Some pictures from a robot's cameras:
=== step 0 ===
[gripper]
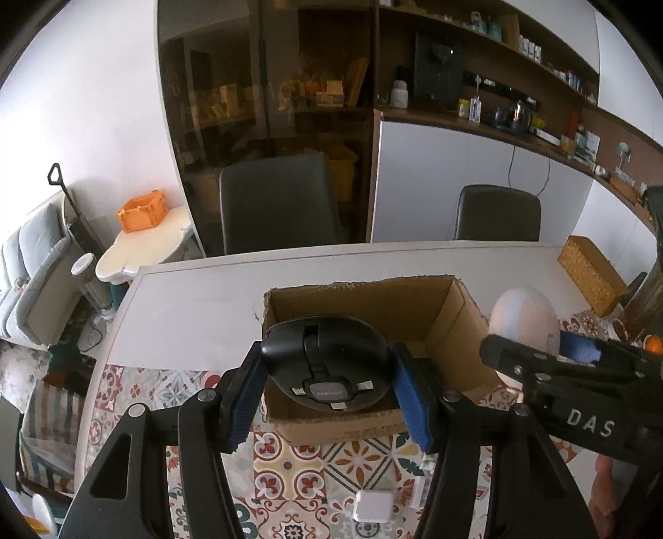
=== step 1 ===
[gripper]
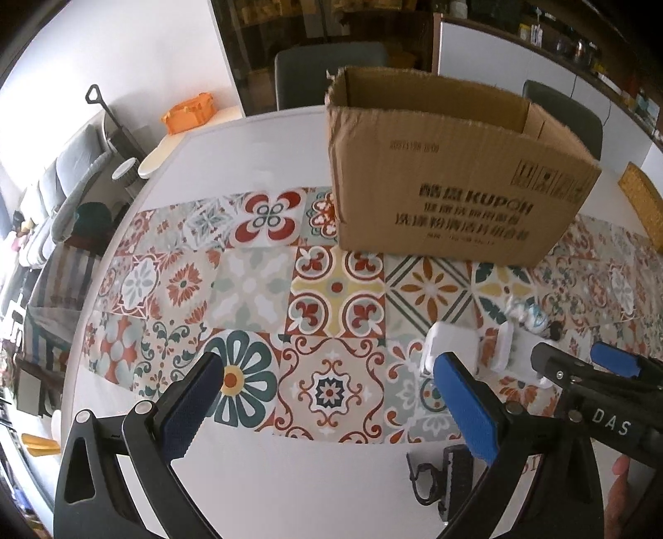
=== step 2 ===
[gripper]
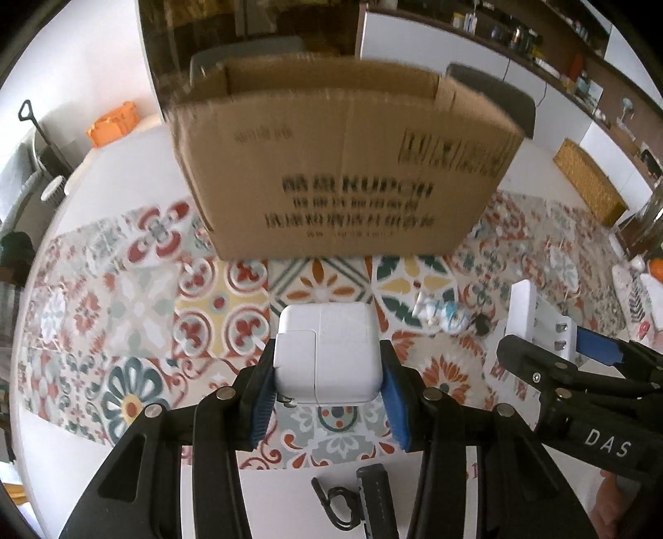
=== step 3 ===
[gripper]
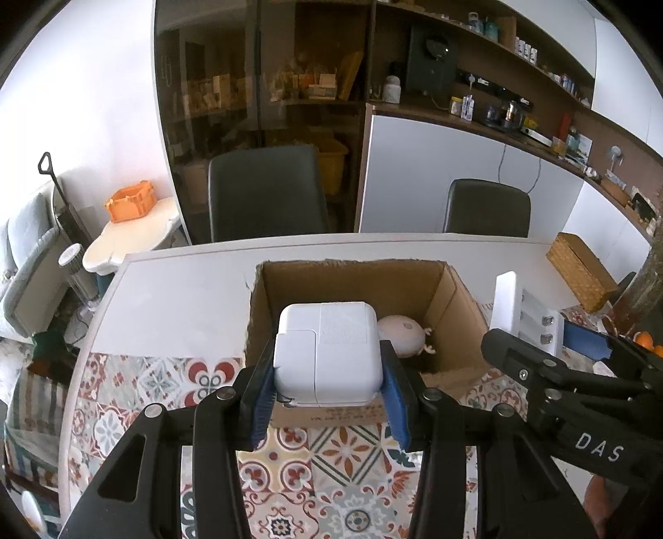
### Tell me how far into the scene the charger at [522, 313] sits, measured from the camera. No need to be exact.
0.12 meters

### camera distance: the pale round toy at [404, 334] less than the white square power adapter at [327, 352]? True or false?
false

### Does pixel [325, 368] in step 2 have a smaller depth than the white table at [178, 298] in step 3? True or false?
true

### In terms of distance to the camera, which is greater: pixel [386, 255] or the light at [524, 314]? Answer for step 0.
pixel [386, 255]

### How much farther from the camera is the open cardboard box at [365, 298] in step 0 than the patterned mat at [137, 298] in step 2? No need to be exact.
0.10 meters

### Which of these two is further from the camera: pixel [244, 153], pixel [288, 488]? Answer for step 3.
pixel [244, 153]

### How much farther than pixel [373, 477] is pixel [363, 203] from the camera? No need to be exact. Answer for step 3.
0.78 meters

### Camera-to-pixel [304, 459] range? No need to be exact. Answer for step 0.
0.27 meters

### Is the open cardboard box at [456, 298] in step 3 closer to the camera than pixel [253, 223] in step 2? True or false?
false

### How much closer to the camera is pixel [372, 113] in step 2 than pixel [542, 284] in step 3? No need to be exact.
0.39 meters

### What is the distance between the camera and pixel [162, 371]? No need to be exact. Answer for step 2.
0.17 meters

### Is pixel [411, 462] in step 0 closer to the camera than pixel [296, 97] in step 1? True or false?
true

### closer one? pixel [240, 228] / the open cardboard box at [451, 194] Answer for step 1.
the open cardboard box at [451, 194]

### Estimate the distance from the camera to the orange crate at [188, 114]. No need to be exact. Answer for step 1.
1.01 meters

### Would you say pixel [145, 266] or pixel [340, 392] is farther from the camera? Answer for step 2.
pixel [145, 266]

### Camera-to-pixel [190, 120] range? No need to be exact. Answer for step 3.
0.79 meters

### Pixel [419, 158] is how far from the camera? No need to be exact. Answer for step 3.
0.89 meters

